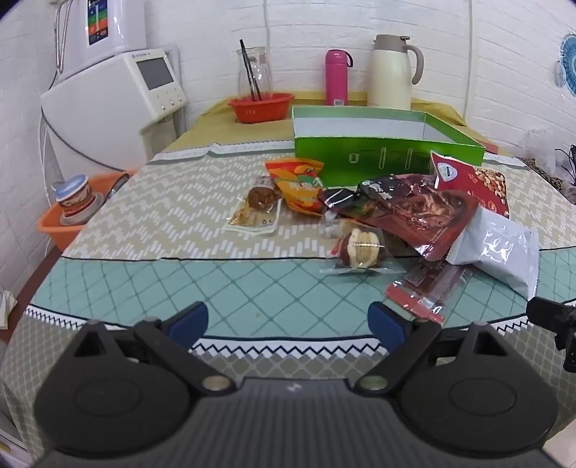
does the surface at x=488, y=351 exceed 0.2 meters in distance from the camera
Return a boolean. false
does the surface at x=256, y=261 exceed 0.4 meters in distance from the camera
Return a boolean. false
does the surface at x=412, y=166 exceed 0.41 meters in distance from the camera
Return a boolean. false
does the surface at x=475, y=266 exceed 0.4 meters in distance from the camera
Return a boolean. false
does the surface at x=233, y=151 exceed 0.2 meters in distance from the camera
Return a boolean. true
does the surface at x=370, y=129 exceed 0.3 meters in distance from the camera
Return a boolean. true
